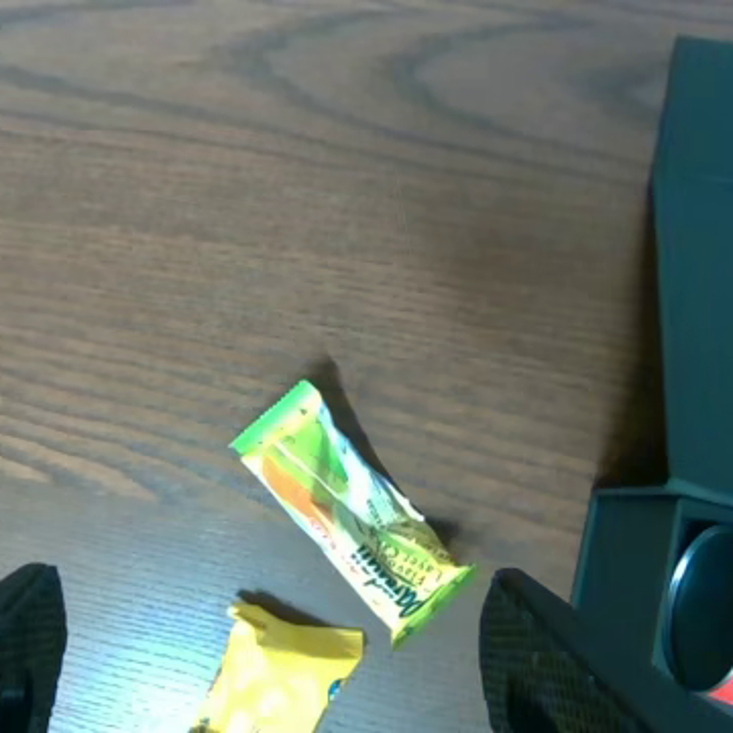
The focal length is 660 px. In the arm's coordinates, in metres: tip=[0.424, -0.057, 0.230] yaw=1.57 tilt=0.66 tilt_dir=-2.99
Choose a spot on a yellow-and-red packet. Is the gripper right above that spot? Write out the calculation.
Yellow-and-red packet: at (341, 499)
Going straight down, the gripper lands at: (319, 532)
Offset right in the image ≈ 0.010 m
Offset up in the image ≈ 0.014 m
Image right, in the arm's axes = (cos(yaw), sin(yaw)) = (cos(1.57), sin(1.57)) = (0.001, 1.000)
Image up, in the arm's axes = (-sin(yaw), cos(yaw)) = (-1.000, 0.001)
Move = offset right · image right + offset up · image up = 0.010 · (0.001, 1.000) + 0.014 · (-1.000, 0.001) = (-0.014, 0.010) m
Goal = tip + move = (0.424, -0.057) + (-0.014, 0.010) = (0.410, -0.047) m
Length of the move = √((-0.014)² + 0.010²) = 0.017 m
Lined up (within 0.02 m)? 0.017 < 0.02, so yes
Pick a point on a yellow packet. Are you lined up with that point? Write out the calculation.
Yellow packet: at (288, 660)
Going straight down, the gripper lands at: (319, 532)
Offset right in the image ≈ -0.014 m
Offset up in the image ≈ -0.056 m
Image right, in the arm's axes = (cos(yaw), sin(yaw)) = (cos(1.57), sin(1.57)) = (0.001, 1.000)
Image up, in the arm's axes = (-sin(yaw), cos(yaw)) = (-1.000, 0.001)
Move = offset right · image right + offset up · image up = -0.014 · (0.001, 1.000) + (-0.056) · (-1.000, 0.001) = (0.056, -0.014) m
Goal = tip + move = (0.424, -0.057) + (0.056, -0.014) = (0.480, -0.071) m
Length of the move = √(0.056² + (-0.014)²) = 0.058 m
Lined up (within 0.02 m)? 0.058 ≥ 0.02, so no
